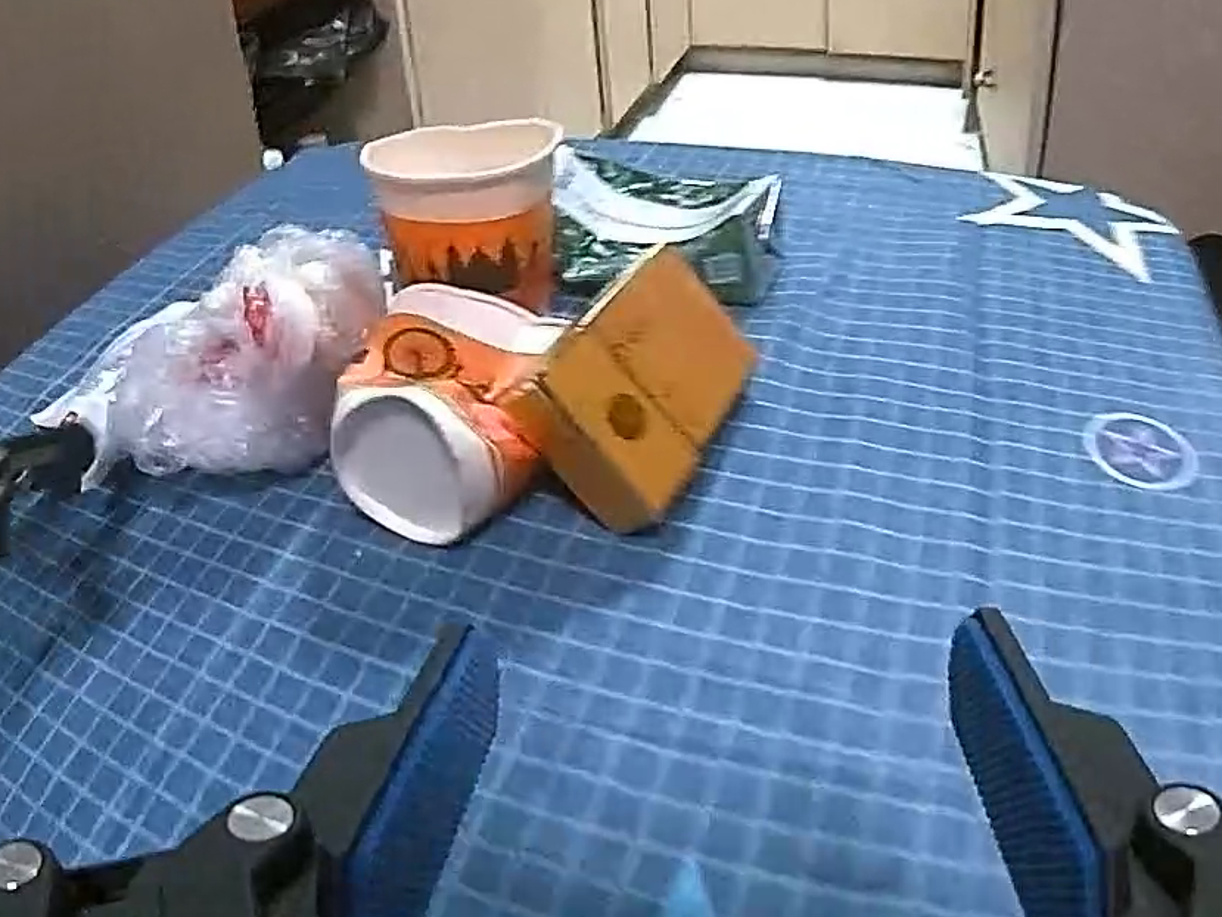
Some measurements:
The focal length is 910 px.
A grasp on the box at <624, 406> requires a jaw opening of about 56 mm.
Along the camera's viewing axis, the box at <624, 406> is 265 mm out.
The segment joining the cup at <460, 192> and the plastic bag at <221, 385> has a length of 105 mm.
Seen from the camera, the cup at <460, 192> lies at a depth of 296 mm.
